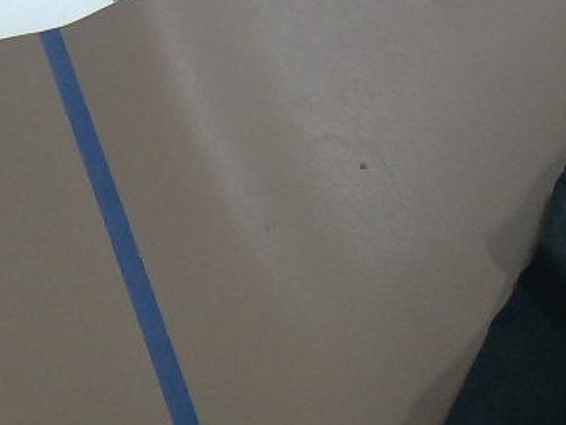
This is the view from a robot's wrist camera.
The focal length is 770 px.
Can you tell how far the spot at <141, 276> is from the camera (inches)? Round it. Approximately 13 in
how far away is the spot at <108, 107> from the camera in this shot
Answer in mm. Approximately 362 mm
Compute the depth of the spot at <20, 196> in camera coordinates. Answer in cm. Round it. Approximately 33 cm
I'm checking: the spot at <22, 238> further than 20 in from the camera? No
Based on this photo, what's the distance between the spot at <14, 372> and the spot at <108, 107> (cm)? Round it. Approximately 13 cm
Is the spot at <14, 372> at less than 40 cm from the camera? Yes
